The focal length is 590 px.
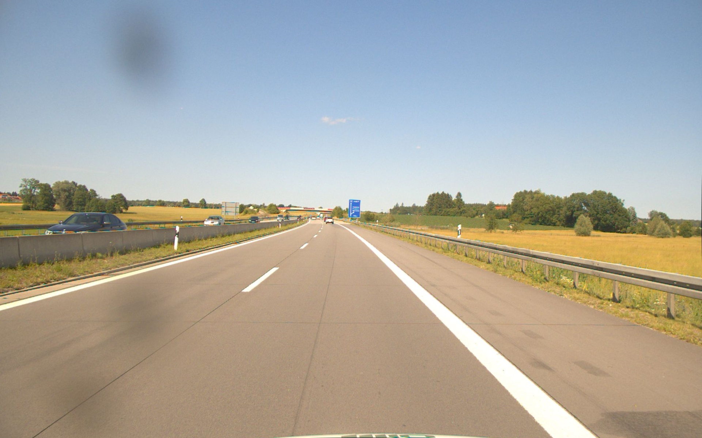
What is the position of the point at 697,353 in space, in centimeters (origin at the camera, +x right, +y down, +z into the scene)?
(399, 154, 691)

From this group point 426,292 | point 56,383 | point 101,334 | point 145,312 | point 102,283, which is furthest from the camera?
point 102,283

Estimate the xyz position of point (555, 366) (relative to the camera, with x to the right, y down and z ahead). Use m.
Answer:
(2.08, 1.51, 6.18)

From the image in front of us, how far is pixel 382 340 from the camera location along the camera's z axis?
7461 mm

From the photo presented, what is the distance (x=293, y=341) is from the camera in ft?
23.8

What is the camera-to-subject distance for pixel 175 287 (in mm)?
12950

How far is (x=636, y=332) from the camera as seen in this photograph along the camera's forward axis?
8077mm

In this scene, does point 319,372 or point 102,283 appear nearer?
point 319,372

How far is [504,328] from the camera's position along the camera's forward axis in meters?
8.35

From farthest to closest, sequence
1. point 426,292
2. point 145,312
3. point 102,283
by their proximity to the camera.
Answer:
point 102,283 → point 426,292 → point 145,312

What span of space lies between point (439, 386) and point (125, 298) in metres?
7.54

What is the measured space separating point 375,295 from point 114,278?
275 inches

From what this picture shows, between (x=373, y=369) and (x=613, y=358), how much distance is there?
272cm

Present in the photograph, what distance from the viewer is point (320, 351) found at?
22.3ft

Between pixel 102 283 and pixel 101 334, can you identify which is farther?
pixel 102 283

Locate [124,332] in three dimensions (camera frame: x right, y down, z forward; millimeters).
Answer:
(-3068, 1477, 7791)

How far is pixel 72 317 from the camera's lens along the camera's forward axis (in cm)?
896

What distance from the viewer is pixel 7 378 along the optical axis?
561cm

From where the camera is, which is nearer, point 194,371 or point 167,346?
point 194,371

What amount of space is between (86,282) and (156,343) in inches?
306

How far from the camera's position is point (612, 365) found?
246 inches

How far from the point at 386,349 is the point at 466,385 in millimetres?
1503

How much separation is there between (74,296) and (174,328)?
14.0 ft
